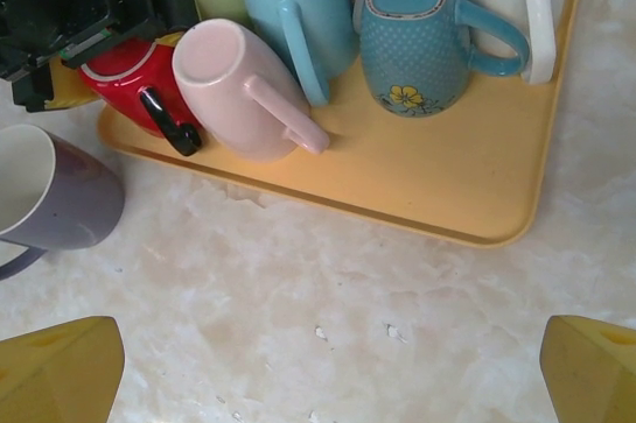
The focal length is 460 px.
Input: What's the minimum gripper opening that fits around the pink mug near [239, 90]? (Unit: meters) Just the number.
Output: 0.071
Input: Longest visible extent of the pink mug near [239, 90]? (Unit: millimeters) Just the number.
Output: 116
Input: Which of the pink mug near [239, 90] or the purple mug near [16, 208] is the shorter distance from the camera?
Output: pink mug
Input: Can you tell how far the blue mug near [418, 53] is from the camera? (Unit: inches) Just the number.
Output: 11.4
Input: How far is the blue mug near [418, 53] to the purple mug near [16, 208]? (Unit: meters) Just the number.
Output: 0.342
